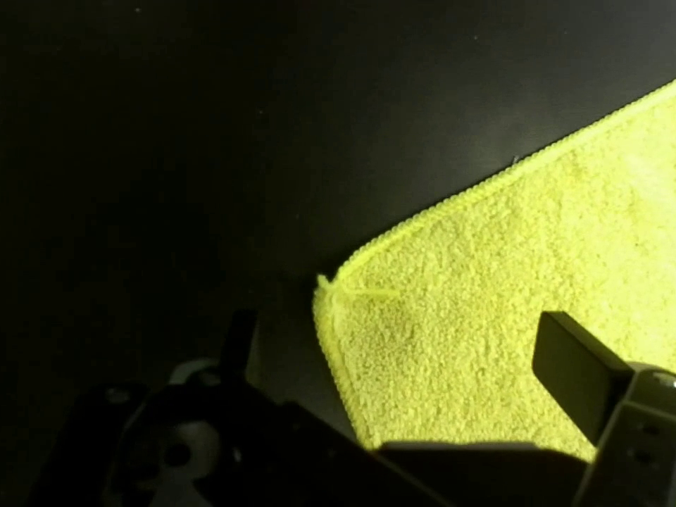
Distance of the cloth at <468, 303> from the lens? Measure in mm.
The z-distance from the camera to the cloth at <468, 303> is 203 millimeters.
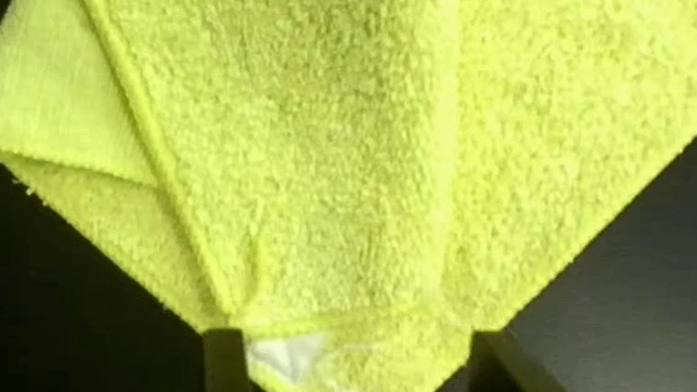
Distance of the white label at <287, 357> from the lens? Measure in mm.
The z-distance from the camera to the white label at <287, 357> is 267 millimeters.
